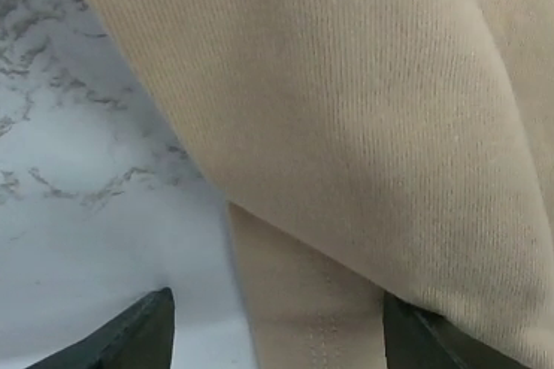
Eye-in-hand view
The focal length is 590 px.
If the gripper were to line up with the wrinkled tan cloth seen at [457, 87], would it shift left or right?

right

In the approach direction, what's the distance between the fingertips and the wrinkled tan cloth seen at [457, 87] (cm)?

1 centimetre forward.

